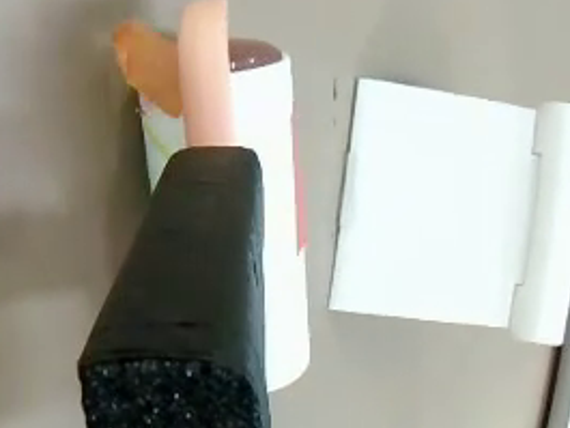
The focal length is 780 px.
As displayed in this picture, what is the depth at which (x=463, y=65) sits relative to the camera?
1.436ft

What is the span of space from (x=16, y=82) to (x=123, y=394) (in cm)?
13.4

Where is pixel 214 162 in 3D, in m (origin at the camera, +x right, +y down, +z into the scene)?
(-0.014, -0.010, 0.152)

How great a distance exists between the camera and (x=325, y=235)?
0.33 meters

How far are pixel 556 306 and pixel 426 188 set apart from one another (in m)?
0.08

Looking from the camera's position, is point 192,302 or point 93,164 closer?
point 192,302

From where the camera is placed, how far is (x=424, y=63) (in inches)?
15.53

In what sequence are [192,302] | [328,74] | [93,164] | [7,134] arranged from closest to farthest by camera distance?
1. [192,302]
2. [7,134]
3. [93,164]
4. [328,74]

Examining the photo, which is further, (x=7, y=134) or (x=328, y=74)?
(x=328, y=74)

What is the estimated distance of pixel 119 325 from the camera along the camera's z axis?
93mm

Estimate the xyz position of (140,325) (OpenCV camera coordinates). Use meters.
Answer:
(-0.017, 0.013, 0.092)

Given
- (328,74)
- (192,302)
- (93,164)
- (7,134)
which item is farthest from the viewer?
(328,74)

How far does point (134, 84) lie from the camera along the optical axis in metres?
0.21

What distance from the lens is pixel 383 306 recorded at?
34.1cm

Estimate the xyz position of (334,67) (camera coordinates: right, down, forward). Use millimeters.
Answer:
(22, -61, 324)

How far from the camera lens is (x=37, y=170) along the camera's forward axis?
0.21m

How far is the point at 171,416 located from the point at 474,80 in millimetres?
401

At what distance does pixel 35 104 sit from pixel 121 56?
1.14 inches

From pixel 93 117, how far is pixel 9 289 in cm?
5.6

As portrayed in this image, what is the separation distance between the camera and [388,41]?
1.182ft

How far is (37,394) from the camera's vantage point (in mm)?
215

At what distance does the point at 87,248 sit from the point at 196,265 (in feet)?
0.41

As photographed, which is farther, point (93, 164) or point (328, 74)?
point (328, 74)
